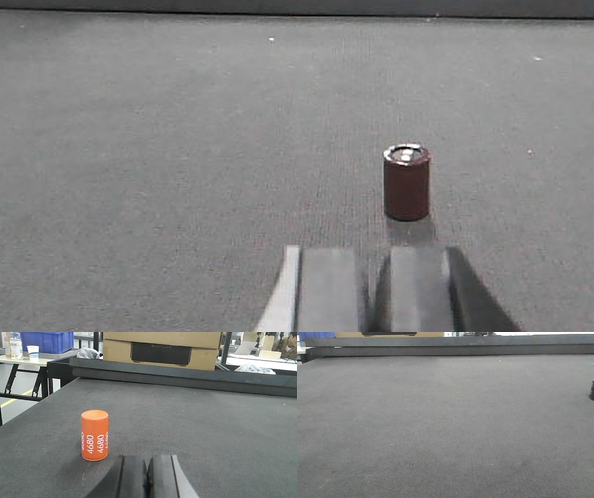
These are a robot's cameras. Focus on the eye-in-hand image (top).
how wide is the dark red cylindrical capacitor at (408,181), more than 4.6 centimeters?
No.

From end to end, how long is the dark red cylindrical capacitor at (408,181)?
5 centimeters.

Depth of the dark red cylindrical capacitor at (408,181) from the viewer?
42 centimeters.

